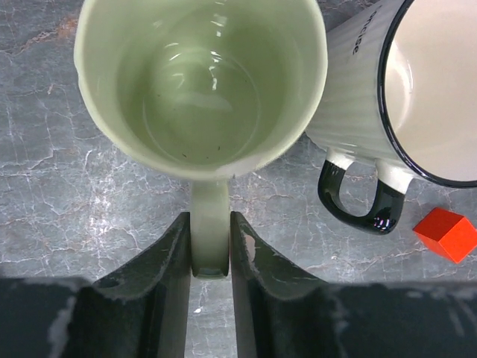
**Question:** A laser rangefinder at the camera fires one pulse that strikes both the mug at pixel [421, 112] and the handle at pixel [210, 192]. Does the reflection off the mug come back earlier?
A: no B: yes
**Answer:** A

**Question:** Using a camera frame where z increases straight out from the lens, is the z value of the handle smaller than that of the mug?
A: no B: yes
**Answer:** B

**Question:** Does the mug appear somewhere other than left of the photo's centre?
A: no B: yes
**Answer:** B

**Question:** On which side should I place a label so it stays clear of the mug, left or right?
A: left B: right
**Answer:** A

